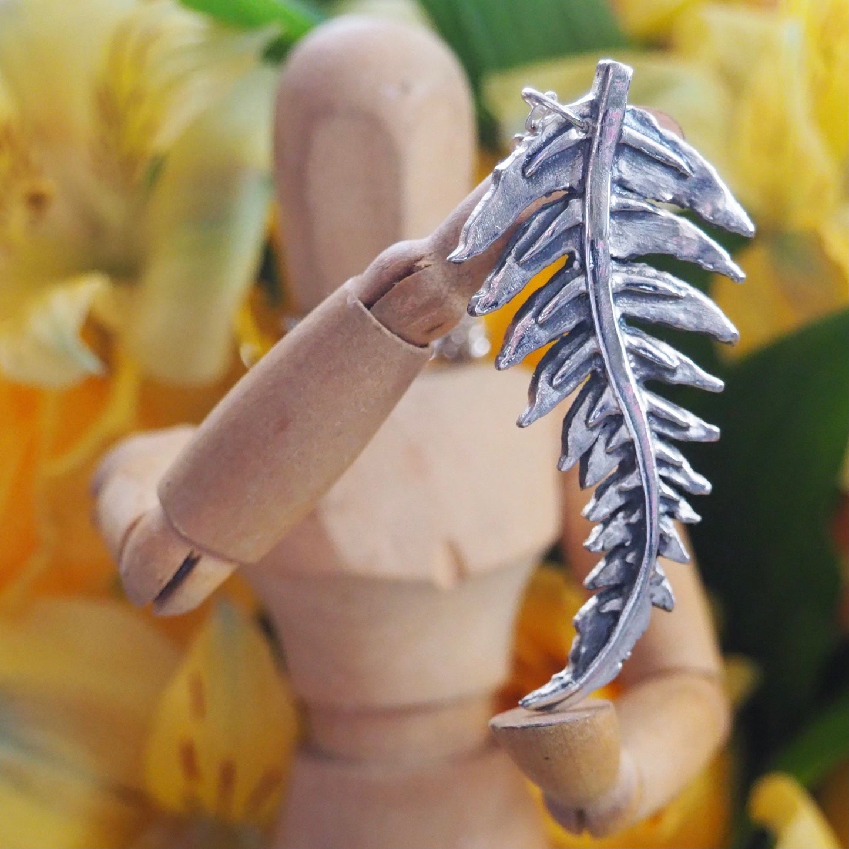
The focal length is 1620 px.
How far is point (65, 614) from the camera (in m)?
0.196
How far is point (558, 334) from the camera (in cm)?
12.9
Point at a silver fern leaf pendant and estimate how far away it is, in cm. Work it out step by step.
Pixel: (602, 341)
Edge pixels: (597, 70), (617, 671)
Span in the image = √((617 − 597)² + (671 − 70)²) = 601 px
Actual span ≈ 4.9 cm
Distance from the camera = focal length × actual span / span in the image = 1620 × 4.9 / 601 = 13.2 cm
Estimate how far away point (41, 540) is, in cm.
19.9
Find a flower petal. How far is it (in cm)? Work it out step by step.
Pixel: (203, 238)
Edge pixels: (165, 381), (259, 68)
Span in the image = √((259 − 165)² + (381 − 68)²) = 327 px
Actual span ≈ 4.0 cm
Distance from the camera = focal length × actual span / span in the image = 1620 × 4.0 / 327 = 19.8 cm
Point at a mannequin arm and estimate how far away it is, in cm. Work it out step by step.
Pixel: (282, 426)
Edge pixels: (126, 579), (482, 188)
Span in the image = √((482 − 126)² + (579 − 188)²) = 529 px
Actual span ≈ 4.4 cm
Distance from the camera = focal length × actual span / span in the image = 1620 × 4.4 / 529 = 13.5 cm
